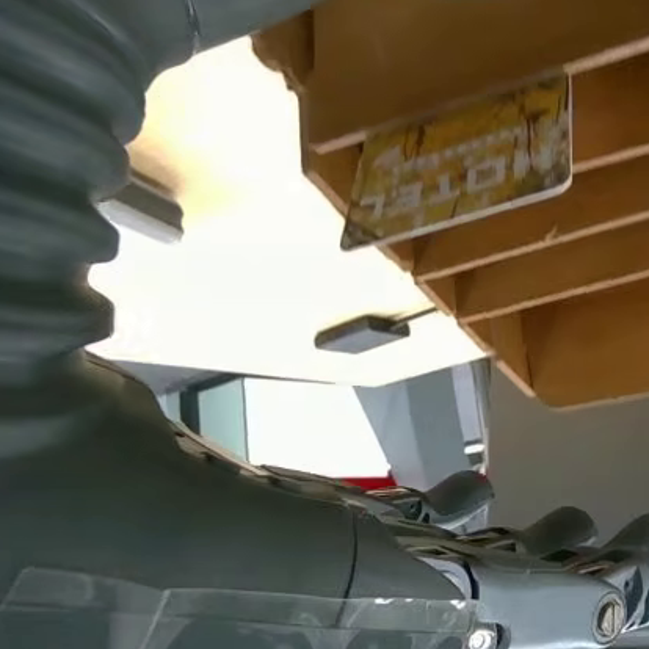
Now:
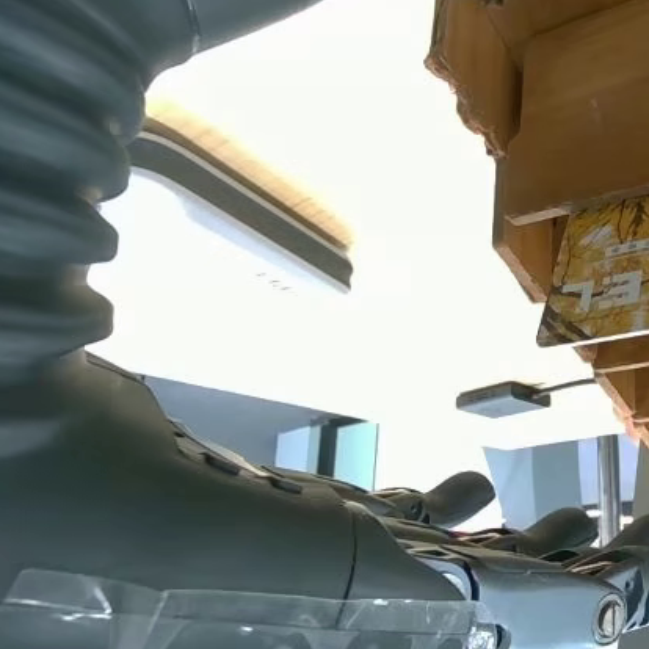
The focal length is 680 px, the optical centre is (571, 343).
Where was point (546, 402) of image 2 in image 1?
[405, 331]
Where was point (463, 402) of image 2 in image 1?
[322, 341]
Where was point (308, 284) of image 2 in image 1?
[135, 231]
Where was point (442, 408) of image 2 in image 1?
[304, 350]
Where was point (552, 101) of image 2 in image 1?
[341, 39]
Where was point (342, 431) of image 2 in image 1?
[203, 396]
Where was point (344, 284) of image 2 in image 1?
[176, 228]
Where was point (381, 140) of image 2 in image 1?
[191, 79]
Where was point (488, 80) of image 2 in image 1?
[279, 21]
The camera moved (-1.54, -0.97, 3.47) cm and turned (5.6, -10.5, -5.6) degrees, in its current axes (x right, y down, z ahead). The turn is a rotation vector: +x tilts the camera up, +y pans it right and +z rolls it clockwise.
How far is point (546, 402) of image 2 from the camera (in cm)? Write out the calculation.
In image 1: (405, 331)
Lens distortion: small
Without the rotation = (405, 331) rotated by (-5.6, 10.5, 5.6) degrees = (531, 387)
Disparity in x = 531 - 546 = -15 px
Pixels from centre = 531 - 571 = -40 px
Depth = (focal length * move right - pixels from centre * move ahead) / disparity = (680 * (-1.54) - (-40) * 3.47) / (-15) = (-1047.2 - (-138.8)) / (-15) = -908.4 / (-15) = 60.6 cm
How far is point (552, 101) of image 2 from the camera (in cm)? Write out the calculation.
In image 1: (341, 39)
Lens distortion: small
Without the rotation = (341, 39) rotated by (-5.6, 10.5, 5.6) degrees = (504, 112)
Disparity in x = 504 - 552 = -48 px
Pixels from centre = 504 - 571 = -67 px
Depth = (focal length * move right - pixels from centre * move ahead) / disparity = (680 * (-1.54) - (-67) * 3.47) / (-48) = (-1047.2 - (-232.49)) / (-48) = -814.71 / (-48) = 17.0 cm
